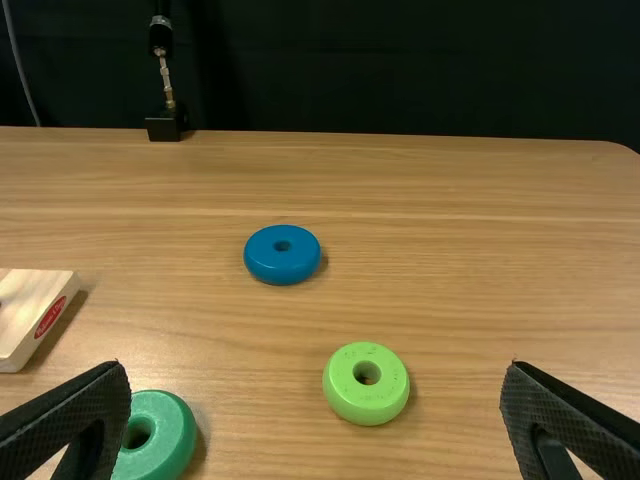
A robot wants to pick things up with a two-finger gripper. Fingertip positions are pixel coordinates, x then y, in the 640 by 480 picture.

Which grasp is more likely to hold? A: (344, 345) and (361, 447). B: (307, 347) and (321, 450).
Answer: A

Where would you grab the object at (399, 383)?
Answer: [[307, 377], [424, 404]]

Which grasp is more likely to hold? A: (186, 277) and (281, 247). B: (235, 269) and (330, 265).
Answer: B

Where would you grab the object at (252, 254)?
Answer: [[233, 262], [332, 258]]

